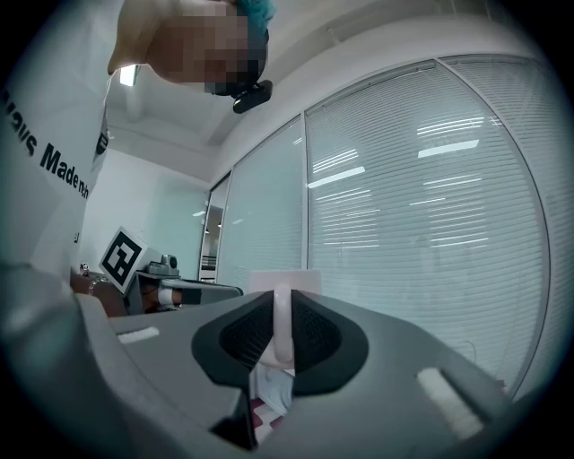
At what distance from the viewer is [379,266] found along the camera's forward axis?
0.47 metres

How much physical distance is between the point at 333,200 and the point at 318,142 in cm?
46.2

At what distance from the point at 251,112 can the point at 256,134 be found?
94.6cm

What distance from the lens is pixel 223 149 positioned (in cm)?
254.8

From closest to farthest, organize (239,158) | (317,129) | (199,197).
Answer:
1. (317,129)
2. (239,158)
3. (199,197)

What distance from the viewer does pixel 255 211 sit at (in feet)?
3.77

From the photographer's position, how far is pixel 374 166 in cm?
55.2

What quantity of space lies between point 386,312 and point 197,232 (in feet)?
9.45

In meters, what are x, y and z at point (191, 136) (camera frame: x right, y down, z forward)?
(-2.173, -2.065, 2.348)

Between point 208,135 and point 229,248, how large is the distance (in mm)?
2699

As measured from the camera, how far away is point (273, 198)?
101.0 cm

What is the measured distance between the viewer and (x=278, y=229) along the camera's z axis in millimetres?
897

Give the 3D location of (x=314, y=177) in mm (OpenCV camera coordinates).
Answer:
(162, -304, 777)

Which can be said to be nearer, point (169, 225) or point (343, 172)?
point (343, 172)

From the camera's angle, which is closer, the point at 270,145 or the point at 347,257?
the point at 347,257

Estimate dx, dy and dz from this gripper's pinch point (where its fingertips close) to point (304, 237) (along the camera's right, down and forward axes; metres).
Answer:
(0.100, -0.001, 0.619)

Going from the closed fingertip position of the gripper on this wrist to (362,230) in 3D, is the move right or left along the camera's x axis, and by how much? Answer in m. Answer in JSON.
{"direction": "right", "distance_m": 0.334}

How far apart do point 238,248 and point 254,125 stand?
1.78 m

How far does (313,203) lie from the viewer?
0.74 m

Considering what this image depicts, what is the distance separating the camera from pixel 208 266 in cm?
238.2

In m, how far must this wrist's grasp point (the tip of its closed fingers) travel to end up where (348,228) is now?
0.56

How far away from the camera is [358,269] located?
0.52m

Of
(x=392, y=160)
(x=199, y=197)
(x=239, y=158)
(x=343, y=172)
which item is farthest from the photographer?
(x=199, y=197)

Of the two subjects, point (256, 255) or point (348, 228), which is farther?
point (256, 255)

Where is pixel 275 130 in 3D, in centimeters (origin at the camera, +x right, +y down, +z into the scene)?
(-11.9, -100.2, 121.9)

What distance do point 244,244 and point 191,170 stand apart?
7.999ft

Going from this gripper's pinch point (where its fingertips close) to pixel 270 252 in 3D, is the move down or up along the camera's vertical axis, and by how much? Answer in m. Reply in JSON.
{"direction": "down", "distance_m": 0.116}
